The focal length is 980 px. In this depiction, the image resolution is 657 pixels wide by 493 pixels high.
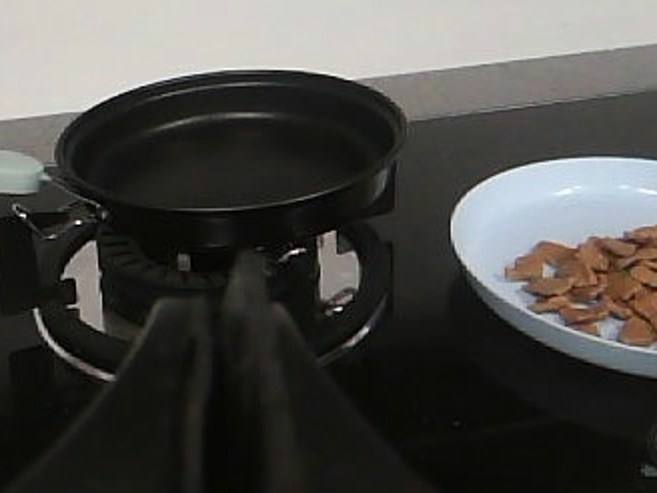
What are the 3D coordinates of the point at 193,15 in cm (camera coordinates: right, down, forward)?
(-9.9, -17.0, 70.7)

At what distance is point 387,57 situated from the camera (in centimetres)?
77.2

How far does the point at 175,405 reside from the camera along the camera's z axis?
0.091m

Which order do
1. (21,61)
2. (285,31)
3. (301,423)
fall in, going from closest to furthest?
(301,423)
(21,61)
(285,31)

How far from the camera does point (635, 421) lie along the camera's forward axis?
419mm

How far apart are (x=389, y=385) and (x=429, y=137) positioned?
0.884 ft

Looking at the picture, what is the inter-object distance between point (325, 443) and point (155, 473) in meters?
0.015

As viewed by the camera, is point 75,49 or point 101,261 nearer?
point 101,261

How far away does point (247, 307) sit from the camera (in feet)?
0.370

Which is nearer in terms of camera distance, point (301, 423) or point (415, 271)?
point (301, 423)

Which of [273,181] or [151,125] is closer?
[273,181]

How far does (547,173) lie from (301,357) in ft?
1.582

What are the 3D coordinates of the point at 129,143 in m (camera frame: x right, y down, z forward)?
(-0.103, -0.053, 0.501)

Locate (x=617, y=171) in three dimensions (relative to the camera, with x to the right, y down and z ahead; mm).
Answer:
(161, -43, 569)

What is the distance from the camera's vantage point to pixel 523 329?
45.2 cm

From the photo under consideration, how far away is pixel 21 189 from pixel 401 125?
0.578 ft

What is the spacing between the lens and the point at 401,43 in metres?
0.768

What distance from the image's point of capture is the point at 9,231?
43.5 cm

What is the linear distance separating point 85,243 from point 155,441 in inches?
17.46

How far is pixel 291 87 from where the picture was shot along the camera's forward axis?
1.715 ft

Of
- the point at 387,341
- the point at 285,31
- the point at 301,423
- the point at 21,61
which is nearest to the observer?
the point at 301,423

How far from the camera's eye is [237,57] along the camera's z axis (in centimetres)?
73.4

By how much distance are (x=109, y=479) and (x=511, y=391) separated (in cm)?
37.2
